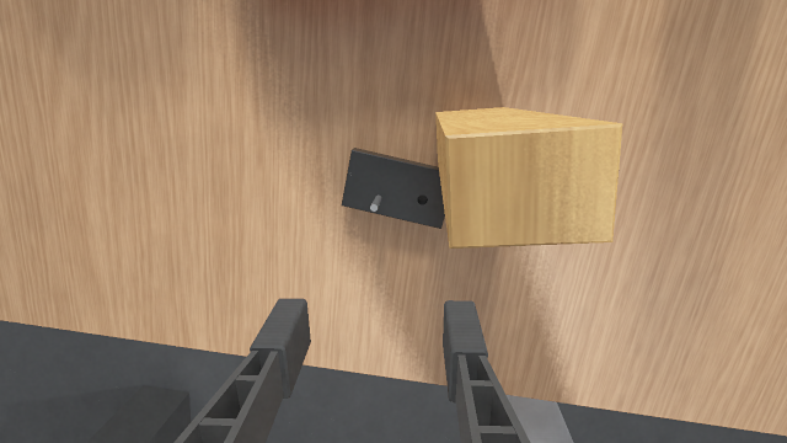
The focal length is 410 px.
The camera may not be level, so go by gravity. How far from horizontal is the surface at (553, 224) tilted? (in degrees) Approximately 0 deg.
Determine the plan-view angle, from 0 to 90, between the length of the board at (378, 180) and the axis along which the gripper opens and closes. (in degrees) Approximately 13 deg.
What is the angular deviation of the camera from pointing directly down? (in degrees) Approximately 18 deg.
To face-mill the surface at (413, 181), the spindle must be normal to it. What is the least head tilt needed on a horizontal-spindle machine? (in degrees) Approximately 90 deg.
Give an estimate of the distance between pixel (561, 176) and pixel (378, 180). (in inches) Approximately 7.0 inches.
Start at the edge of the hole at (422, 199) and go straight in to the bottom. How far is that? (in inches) Approximately 0.4 inches.
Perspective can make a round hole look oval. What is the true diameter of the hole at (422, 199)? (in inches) Approximately 0.3 inches.
